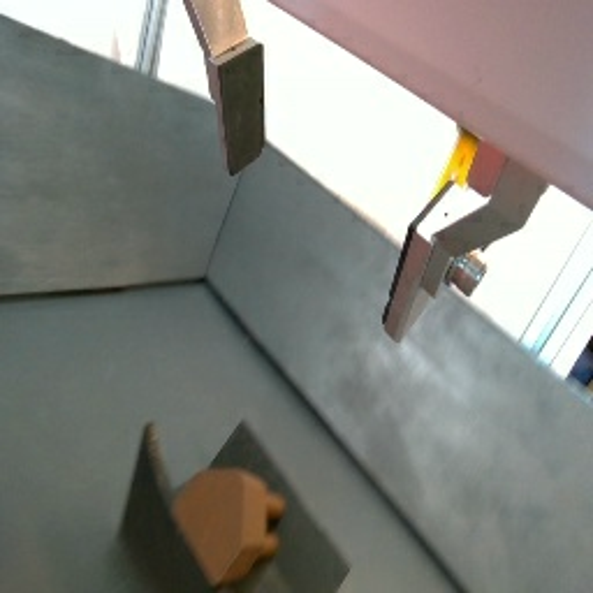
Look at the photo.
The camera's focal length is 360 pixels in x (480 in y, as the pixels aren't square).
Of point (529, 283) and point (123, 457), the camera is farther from point (529, 283).
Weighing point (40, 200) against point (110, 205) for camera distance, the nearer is point (40, 200).
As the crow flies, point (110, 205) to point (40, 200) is 6.9 cm.
